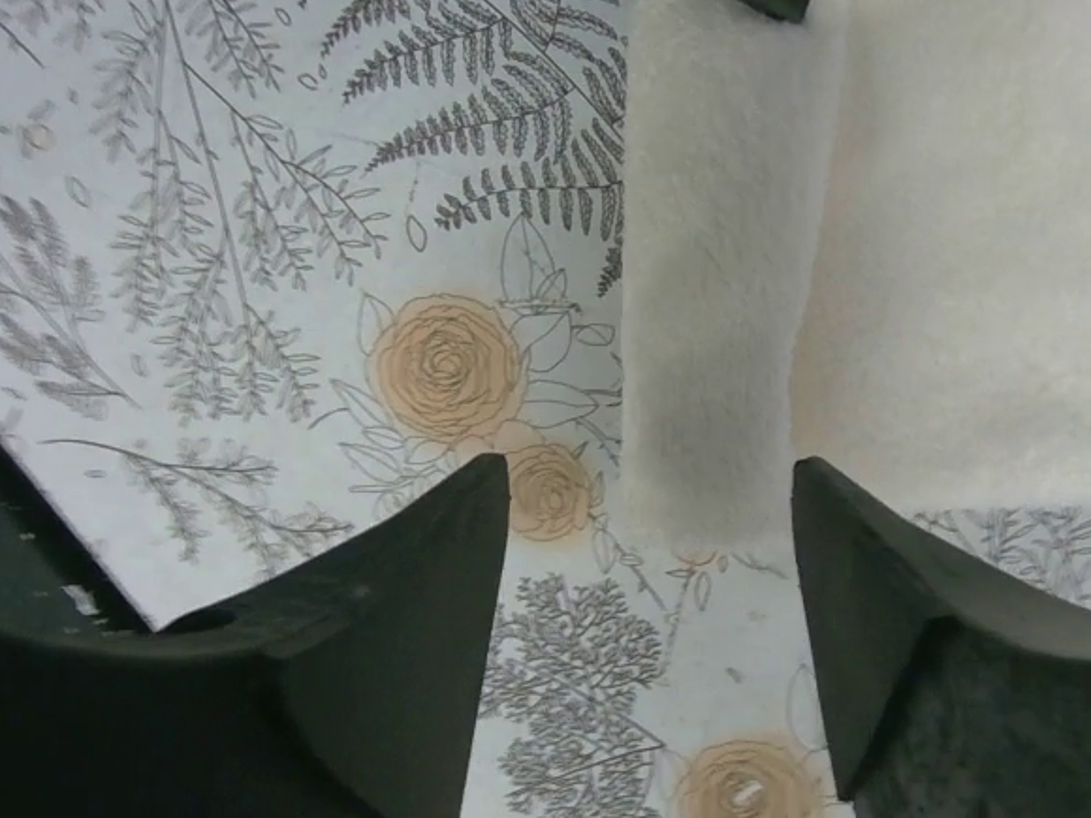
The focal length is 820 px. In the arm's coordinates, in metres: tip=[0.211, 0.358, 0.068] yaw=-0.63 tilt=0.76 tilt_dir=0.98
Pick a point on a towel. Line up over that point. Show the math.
Towel: at (1035, 226)
Where the gripper would land: (656, 431)
Offset right in the image ≈ 0.090 m
Offset up in the image ≈ 0.047 m
Image right, in the arm's axes = (cos(yaw), sin(yaw)) = (cos(-0.63), sin(-0.63)) = (0.808, -0.589)
Image up, in the arm's axes = (-sin(yaw), cos(yaw)) = (0.589, 0.808)
Move = offset right × image right + offset up × image up = 0.090 × (0.808, -0.589) + 0.047 × (0.589, 0.808) = (0.100, -0.015) m
New position = tip + move = (0.211, 0.358) + (0.100, -0.015) = (0.311, 0.343) m
Length of the move = √(0.100² + (-0.015)²) = 0.101 m
Already lined up (within 0.02 m)? 0.101 ≥ 0.02, so no
